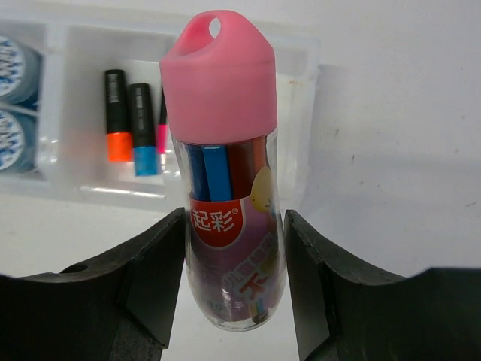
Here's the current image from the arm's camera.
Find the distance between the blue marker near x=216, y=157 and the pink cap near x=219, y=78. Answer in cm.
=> 2.8 cm.
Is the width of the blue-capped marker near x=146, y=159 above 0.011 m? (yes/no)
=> Yes.
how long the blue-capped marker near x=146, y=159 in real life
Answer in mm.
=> 104 mm.
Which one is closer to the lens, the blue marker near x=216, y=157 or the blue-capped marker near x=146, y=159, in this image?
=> The blue marker.
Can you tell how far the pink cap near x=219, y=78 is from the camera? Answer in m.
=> 0.096 m.
